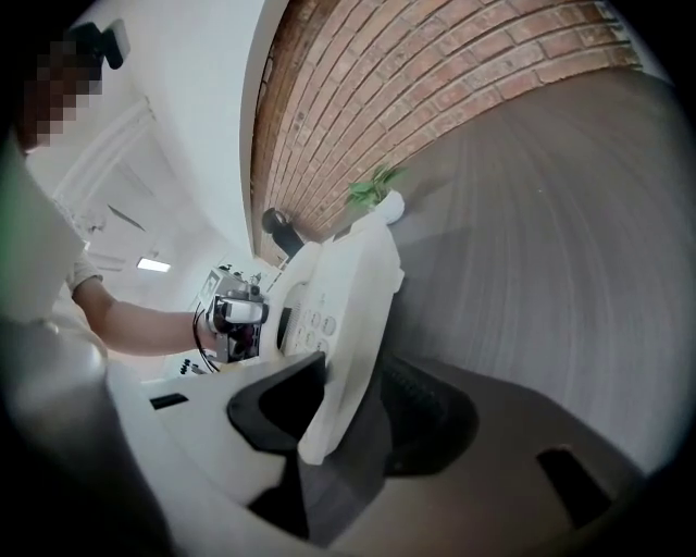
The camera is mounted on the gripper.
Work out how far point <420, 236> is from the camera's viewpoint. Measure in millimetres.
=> 193mm
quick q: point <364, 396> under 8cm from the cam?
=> No
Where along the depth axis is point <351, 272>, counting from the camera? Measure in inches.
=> 4.8in
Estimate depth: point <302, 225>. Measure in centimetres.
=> 139.9cm
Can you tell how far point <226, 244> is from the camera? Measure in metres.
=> 3.684m
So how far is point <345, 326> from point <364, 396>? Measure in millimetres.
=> 70mm
